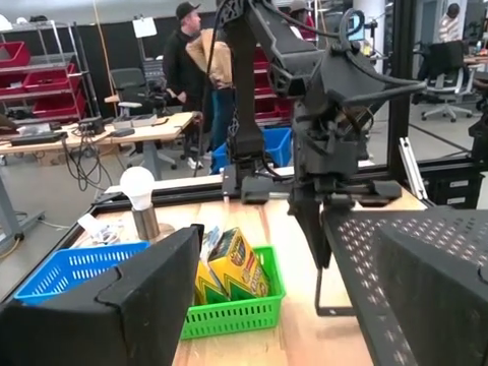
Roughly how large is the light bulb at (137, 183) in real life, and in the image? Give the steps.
True size: about 7.6 cm
Endpoints: (137, 167), (137, 209)
Size in pixels = 209 - 167 = 42 px
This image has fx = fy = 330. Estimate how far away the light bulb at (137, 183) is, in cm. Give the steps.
Distance = focal length * true size / size in pixels = 330 * 7.6 / 42 = 59.7 cm
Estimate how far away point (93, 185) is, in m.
2.972
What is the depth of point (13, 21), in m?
3.830
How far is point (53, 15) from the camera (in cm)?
382.3
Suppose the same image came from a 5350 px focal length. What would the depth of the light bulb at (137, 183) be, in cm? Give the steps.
Distance = focal length * true size / size in pixels = 5350 * 7.6 / 42 = 968.1 cm
